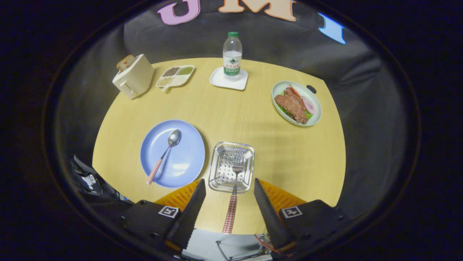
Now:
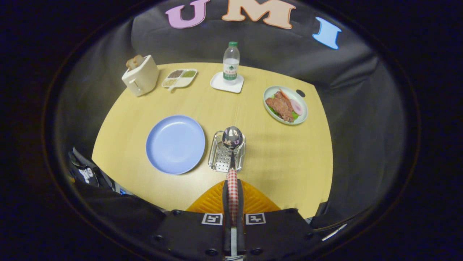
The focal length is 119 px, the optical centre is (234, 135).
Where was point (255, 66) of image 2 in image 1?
[259, 59]
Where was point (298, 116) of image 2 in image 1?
[312, 116]
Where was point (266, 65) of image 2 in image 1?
[271, 58]
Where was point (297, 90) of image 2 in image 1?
[308, 86]
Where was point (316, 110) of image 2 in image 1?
[328, 108]
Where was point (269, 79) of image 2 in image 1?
[277, 74]
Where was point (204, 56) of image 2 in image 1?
[202, 51]
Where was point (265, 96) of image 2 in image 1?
[274, 93]
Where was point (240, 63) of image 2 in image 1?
[243, 57]
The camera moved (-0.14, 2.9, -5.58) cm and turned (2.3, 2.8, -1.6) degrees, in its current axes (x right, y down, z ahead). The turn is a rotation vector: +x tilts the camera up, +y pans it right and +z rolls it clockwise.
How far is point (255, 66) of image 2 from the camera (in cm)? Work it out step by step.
Match in image 1: (259, 59)
Lens distortion: too large to triangulate
Depth by eye ~ 56.5 cm
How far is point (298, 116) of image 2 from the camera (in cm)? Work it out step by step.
Match in image 1: (312, 116)
Lens distortion: too large to triangulate
Depth by eye ~ 40.3 cm
